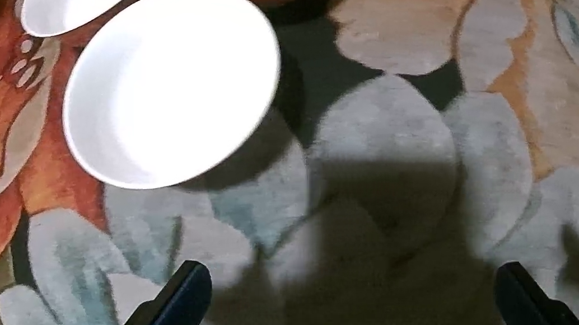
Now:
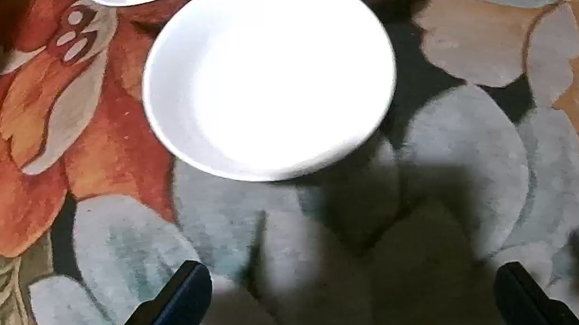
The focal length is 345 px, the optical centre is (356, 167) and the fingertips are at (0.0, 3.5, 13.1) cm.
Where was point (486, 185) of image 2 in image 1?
[407, 178]
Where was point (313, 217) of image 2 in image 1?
[224, 220]
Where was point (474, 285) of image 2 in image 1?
[395, 284]
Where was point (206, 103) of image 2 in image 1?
[127, 118]
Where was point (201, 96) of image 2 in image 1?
[121, 113]
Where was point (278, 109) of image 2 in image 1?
[185, 119]
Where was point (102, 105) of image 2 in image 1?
[47, 127]
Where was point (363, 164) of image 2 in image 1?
[271, 165]
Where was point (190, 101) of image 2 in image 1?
[109, 119]
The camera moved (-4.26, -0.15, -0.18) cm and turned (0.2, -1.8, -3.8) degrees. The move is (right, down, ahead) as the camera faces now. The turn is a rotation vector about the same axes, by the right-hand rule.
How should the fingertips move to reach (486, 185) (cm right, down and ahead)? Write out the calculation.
Same point in image 1: (407, 178)
Lens distortion: too large to triangulate
Estimated depth ≈ 18.9 cm
Right of the camera ≈ 7.5 cm
Down from the camera ≈ 1.0 cm
From the fingertips = (right, down, depth) - fingertips = (7.5, 1.0, 18.9) - (0.0, 3.5, 13.1) = (7.5, -2.5, 5.8) cm
Would closing now pinch that exact spot? no
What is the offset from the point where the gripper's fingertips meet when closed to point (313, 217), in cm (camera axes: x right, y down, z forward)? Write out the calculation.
Same point in image 1: (224, 220)
Lens distortion: too large to triangulate
Estimated depth ≈ 17.0 cm
Right of the camera = (x - centre x) · depth / focal length = (313 - 356) · 17.0 / 345 = -2.1 cm
Down from the camera = (y - centre y) · depth / focal length = (217 - 167) · 17.0 / 345 = 2.5 cm
From the fingertips = (right, down, depth) - fingertips = (-2.1, 2.5, 17.0) - (0.0, 3.5, 13.1) = (-2.1, -1.0, 3.9) cm
Would closing now pinch that exact spot? no
